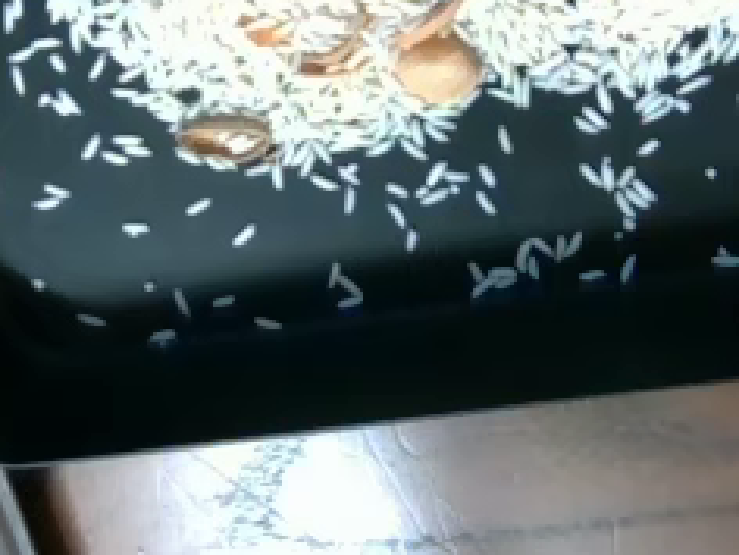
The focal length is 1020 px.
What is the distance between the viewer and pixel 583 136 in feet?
0.748

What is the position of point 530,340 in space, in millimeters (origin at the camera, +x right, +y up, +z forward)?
(36, -14, 230)

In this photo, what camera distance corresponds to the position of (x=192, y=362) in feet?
0.792

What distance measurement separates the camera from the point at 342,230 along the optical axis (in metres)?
0.237

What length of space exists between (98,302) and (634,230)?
0.415ft

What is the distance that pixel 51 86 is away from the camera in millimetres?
229

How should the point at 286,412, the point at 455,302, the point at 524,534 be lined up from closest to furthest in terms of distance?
the point at 286,412 < the point at 455,302 < the point at 524,534

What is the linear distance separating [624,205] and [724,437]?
0.066 metres

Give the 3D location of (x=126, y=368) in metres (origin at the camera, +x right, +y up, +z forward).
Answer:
(-0.059, -0.022, 0.243)

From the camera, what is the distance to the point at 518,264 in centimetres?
23.8

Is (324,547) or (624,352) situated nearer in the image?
(624,352)

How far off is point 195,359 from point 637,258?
4.14 inches

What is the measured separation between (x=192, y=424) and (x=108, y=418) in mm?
21

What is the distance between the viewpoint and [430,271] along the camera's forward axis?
0.239 metres

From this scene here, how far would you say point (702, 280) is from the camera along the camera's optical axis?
0.236m

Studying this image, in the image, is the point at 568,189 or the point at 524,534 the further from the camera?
the point at 524,534

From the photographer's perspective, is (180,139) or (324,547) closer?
(180,139)

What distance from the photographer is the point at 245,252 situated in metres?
0.239

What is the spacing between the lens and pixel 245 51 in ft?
0.734

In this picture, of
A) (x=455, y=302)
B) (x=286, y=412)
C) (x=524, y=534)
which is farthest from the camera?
(x=524, y=534)

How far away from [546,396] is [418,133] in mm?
64

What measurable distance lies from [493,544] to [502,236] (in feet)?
0.274

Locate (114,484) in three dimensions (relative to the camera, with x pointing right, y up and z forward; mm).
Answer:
(-68, -55, 262)
